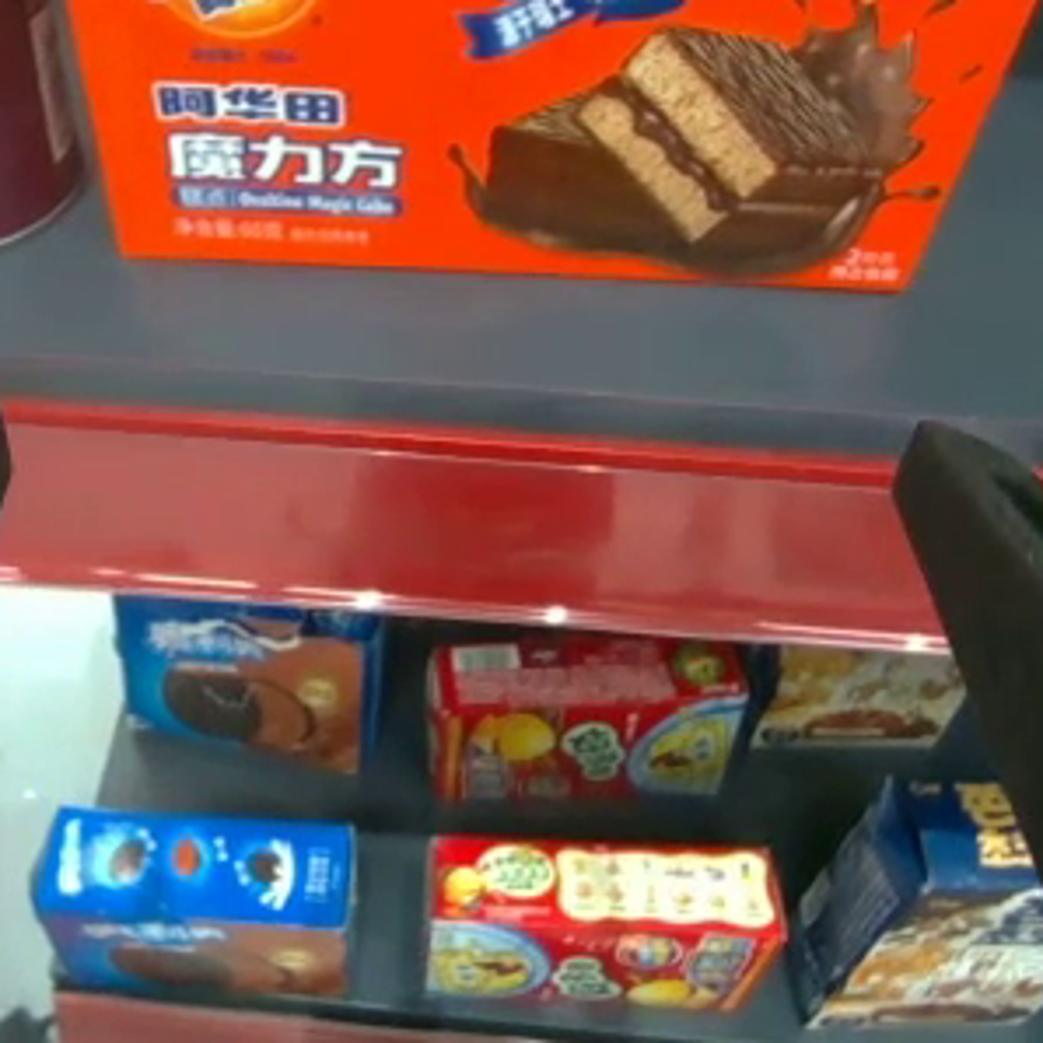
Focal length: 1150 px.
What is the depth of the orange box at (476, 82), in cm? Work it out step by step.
Actual span: about 16.9 cm
Opposite edges: (85, 82), (999, 82)
Span in the image = 999 - 85 = 914 px
Distance from the camera = focal length * actual span / span in the image = 1150 * 16.9 / 914 = 21.3 cm
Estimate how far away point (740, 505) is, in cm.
22.2
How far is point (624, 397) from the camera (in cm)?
22.3
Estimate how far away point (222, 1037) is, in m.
0.52
